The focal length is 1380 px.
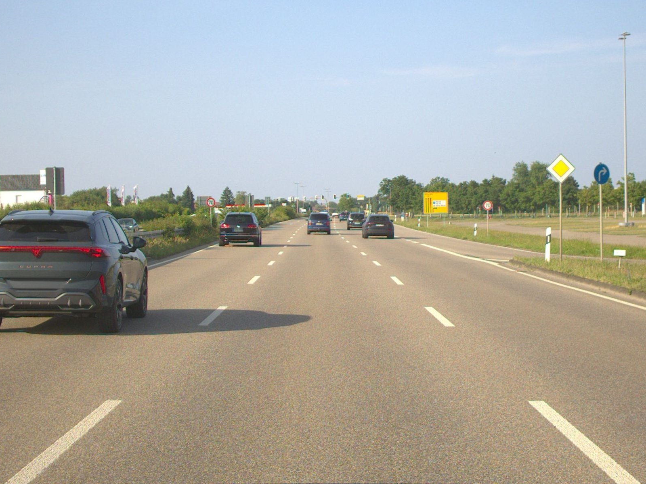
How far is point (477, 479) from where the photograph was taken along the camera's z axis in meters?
8.01

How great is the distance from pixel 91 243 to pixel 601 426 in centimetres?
786

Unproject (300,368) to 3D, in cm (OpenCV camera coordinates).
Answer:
(-22, 124, 1365)

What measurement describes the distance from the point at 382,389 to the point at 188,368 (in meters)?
2.48

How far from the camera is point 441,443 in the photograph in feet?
30.0

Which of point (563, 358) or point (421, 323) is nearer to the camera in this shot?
point (563, 358)

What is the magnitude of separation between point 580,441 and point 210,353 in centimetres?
642

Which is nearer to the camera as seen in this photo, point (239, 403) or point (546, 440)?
point (546, 440)

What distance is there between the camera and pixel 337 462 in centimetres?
846

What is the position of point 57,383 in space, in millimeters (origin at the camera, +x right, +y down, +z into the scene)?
(-2381, 1258, 12418)

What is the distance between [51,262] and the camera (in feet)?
52.7

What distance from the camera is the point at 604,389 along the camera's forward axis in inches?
484

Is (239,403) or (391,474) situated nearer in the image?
(391,474)

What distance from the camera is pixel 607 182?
39.0m

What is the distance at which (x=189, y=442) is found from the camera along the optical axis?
9.25 m

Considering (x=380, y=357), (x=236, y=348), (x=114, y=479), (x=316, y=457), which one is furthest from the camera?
(x=236, y=348)

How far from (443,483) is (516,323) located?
11629 millimetres

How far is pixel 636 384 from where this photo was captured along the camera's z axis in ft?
41.3

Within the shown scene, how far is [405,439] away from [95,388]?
372 cm

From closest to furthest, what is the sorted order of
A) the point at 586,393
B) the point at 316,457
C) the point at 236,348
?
1. the point at 316,457
2. the point at 586,393
3. the point at 236,348

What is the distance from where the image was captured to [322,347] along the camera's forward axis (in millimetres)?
15889

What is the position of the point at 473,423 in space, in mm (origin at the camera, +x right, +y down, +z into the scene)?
(1110, 1325, 10166)

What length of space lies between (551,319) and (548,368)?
20.5 ft
